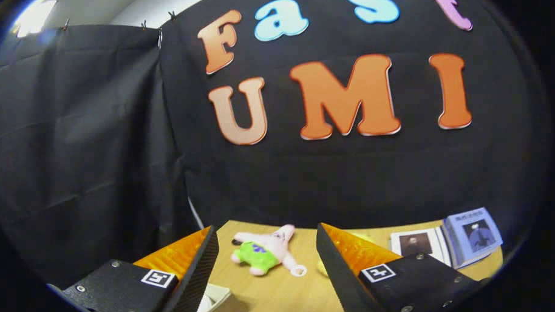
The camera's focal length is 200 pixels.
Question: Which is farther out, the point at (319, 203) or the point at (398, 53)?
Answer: the point at (319, 203)

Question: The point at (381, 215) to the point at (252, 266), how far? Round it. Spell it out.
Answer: fifty-three centimetres

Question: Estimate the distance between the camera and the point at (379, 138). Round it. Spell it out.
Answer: sixty-five centimetres

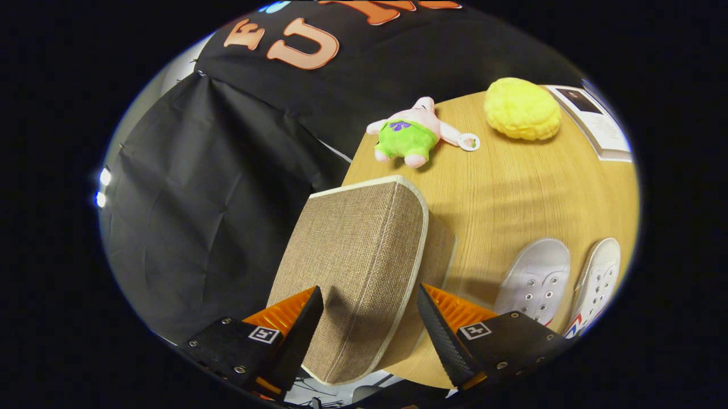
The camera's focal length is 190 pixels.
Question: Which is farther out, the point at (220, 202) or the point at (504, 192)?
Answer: the point at (220, 202)

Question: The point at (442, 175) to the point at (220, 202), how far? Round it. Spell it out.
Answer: ninety-one centimetres

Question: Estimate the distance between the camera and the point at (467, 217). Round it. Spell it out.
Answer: thirty-one centimetres

